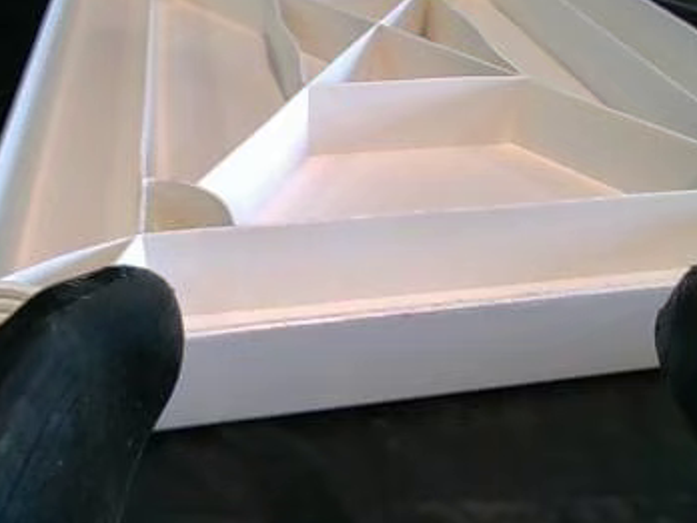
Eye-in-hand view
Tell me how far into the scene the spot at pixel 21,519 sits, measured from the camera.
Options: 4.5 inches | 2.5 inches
2.5 inches
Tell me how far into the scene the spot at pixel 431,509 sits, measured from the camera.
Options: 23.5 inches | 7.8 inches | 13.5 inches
7.8 inches
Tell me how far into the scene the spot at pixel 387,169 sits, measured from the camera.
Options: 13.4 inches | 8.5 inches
13.4 inches
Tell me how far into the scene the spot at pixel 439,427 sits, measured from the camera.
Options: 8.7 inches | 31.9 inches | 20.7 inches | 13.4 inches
8.7 inches
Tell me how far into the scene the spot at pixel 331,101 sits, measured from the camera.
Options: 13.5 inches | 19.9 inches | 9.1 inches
13.5 inches
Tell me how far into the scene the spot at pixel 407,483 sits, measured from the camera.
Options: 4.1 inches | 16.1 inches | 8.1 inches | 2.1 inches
8.1 inches
